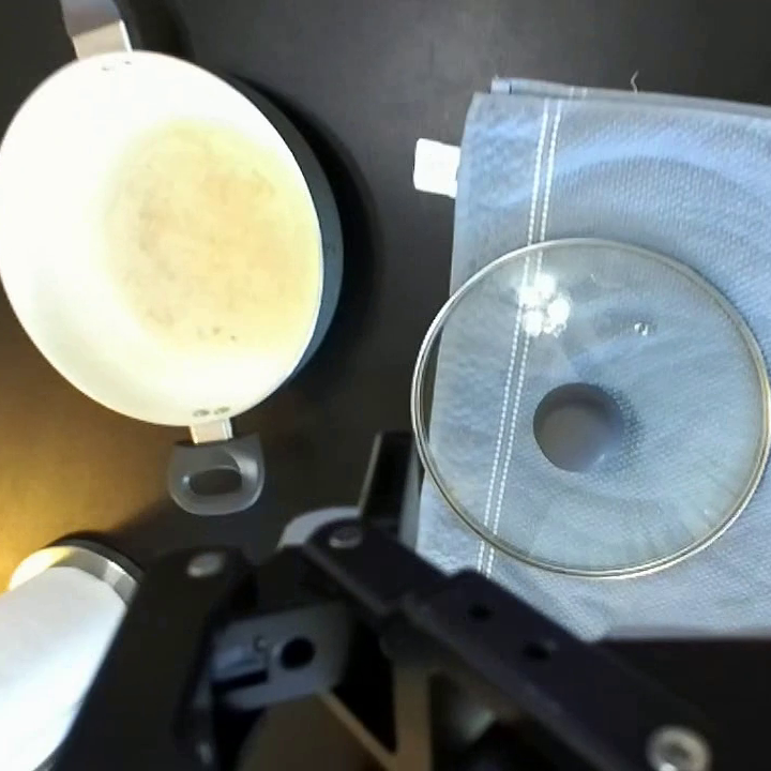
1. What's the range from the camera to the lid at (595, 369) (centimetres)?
57.4 centimetres from the camera.
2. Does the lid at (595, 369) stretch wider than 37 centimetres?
No.
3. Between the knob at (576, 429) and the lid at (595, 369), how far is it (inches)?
roughly 2.4 inches
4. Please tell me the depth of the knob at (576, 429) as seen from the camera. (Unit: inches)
21.0 inches.
